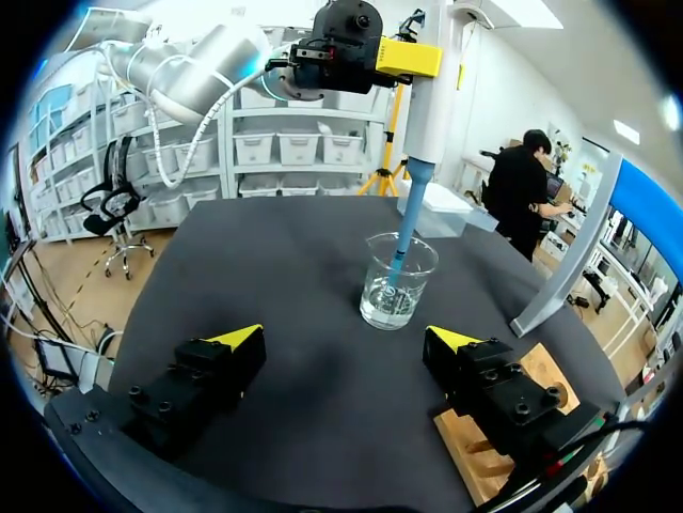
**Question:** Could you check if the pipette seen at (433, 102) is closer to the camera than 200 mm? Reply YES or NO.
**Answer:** YES

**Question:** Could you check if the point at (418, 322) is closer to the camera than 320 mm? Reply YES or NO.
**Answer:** YES

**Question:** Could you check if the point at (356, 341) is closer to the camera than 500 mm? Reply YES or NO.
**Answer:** YES

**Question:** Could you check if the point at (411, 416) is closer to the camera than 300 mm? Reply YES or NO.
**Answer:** YES

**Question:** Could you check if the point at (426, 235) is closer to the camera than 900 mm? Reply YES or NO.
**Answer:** YES

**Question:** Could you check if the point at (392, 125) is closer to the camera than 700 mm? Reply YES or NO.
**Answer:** NO

